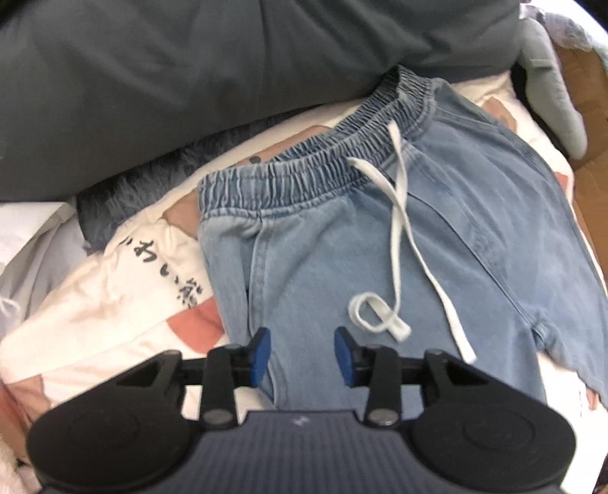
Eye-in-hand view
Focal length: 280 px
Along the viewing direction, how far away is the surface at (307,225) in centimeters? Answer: The depth is 21.8 centimetres.
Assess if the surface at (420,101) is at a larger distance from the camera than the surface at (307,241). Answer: yes
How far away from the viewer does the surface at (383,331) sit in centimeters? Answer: I'd say 21.9 centimetres.
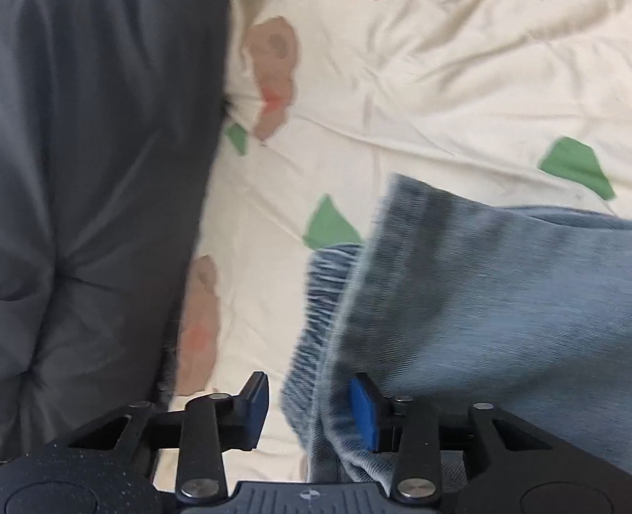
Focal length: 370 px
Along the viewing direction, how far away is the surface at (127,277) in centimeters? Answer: The depth is 44.8 centimetres.
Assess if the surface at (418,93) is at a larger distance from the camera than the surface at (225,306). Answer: no
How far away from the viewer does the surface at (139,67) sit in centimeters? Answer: I'd say 36.6 centimetres.
